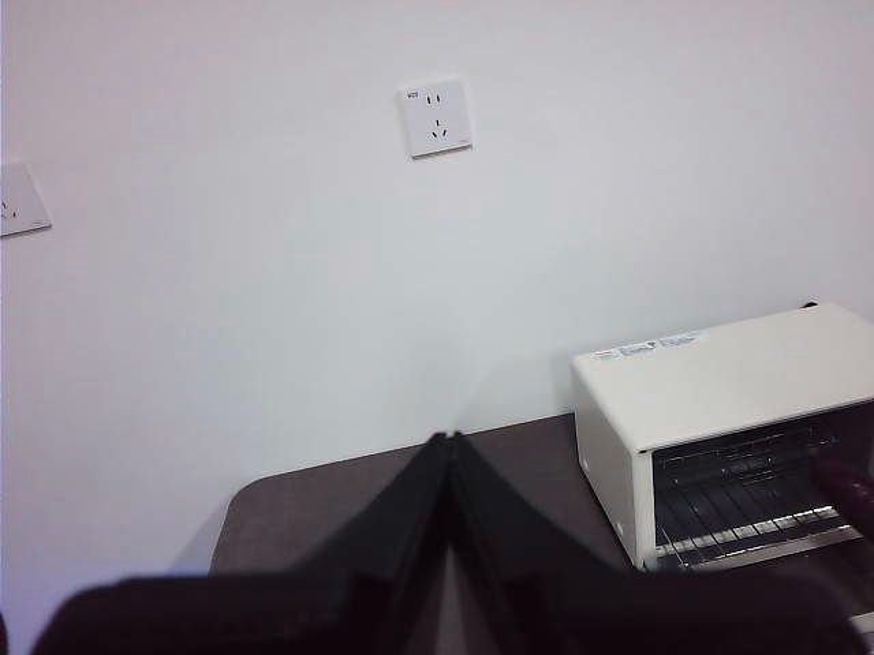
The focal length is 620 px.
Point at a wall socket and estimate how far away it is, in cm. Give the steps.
Pixel: (434, 108)
Endpoints: (429, 85), (442, 150)
Size in pixels = √((442 - 429)² + (150 - 85)²) = 66 px
Real size ≈ 8.4 cm
Depth = focal length · real size / size in pixels = 620 · 8.4 / 66 = 78.9 cm
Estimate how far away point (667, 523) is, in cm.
73.3
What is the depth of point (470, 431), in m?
1.050
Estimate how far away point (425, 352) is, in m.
0.975
